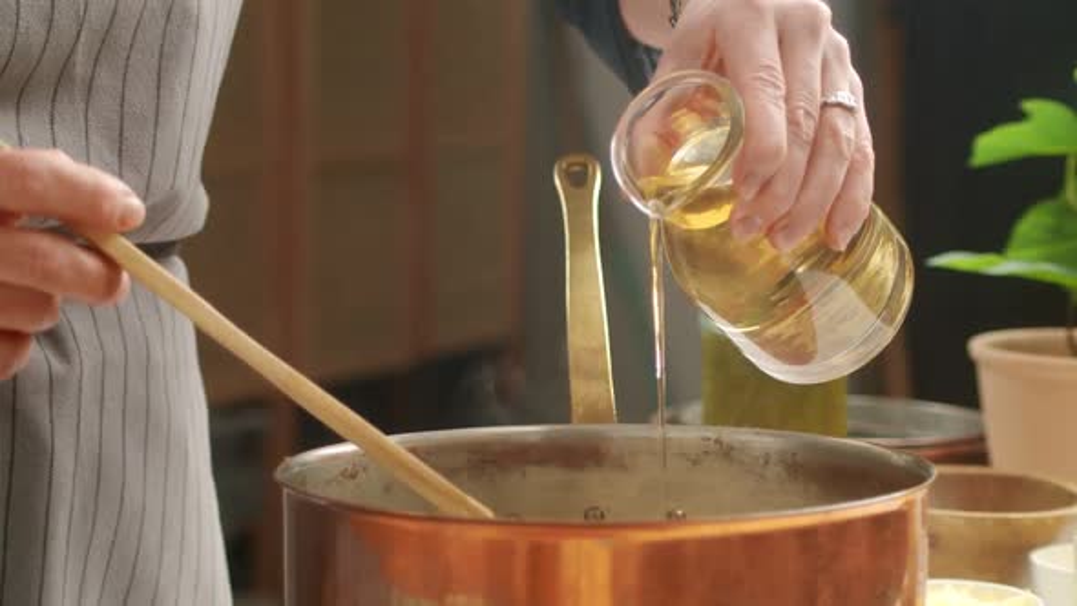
In the actual world, the copper pot rim at (619, 528) is how far from the glass carafe at (754, 276)?
a. 480 millimetres
b. 153 millimetres
c. 86 millimetres
d. 271 millimetres
d
distance camera the copper pot rim at (619, 528)
a. 432 millimetres
b. 799 millimetres
b
Report the point-to-point distance between the brass pot handle at (585, 291) and the point at (581, 508).
a. 146 millimetres
b. 87 millimetres
b
What distance is the glass carafe from the camera at?
a. 1050 millimetres
b. 641 millimetres
a
Is the point at (882, 519) farther from the camera than the point at (581, 508), or is it the other way around?
a. the point at (581, 508)
b. the point at (882, 519)
a
